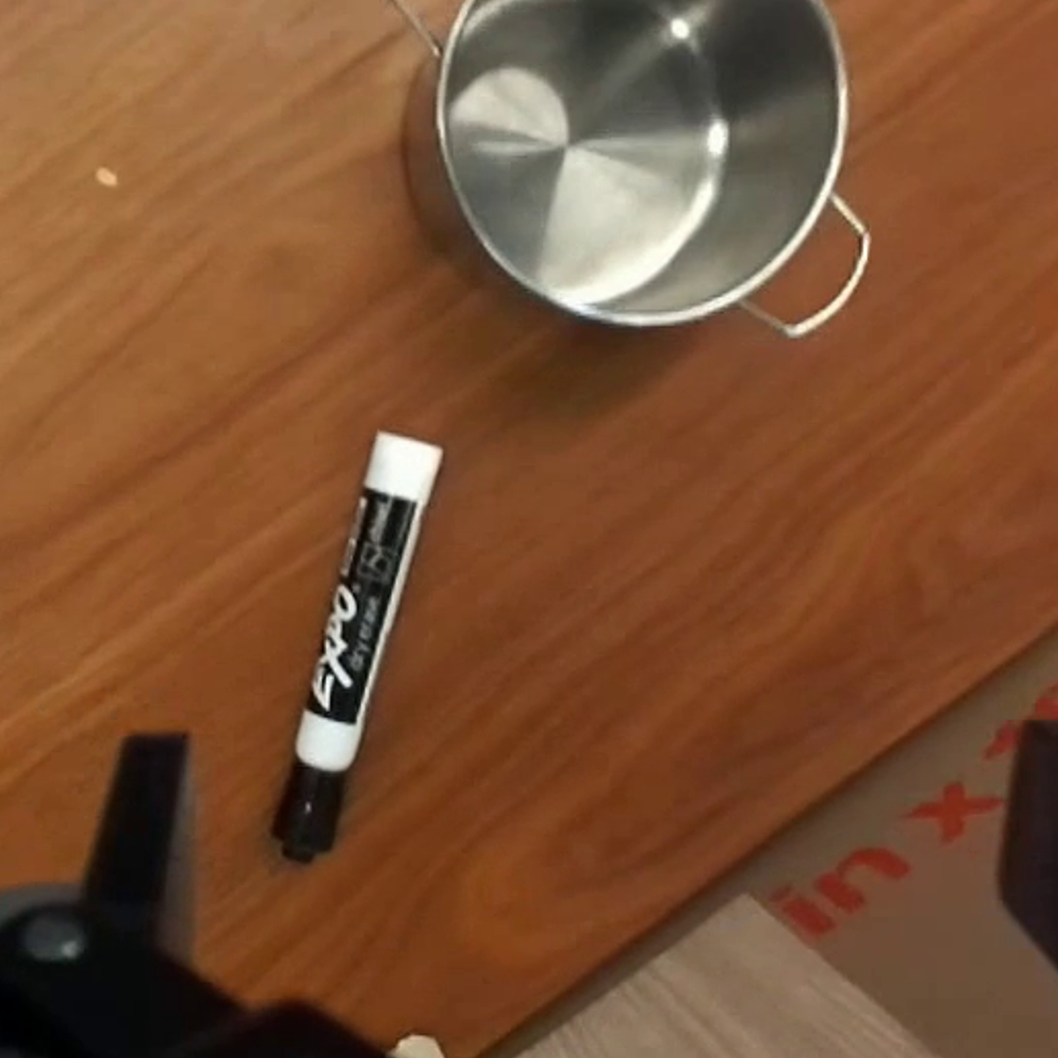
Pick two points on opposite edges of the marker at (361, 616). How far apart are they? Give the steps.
Actual size ≈ 11.9 cm
Edge pixels: (293, 859), (411, 439)
Size in the image = √((411 − 293)² + (859 − 439)²) = 436 px
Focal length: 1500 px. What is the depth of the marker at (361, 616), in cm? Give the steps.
Depth = focal length × actual size ÷ size in the image = 1500 × 11.9 ÷ 436 = 40.9 cm
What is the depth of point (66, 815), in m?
0.413
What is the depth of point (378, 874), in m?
0.425
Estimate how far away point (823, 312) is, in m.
0.412
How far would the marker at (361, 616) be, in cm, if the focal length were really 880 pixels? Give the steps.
Depth = focal length × actual size ÷ size in the image = 880 × 11.9 ÷ 436 = 24.0 cm
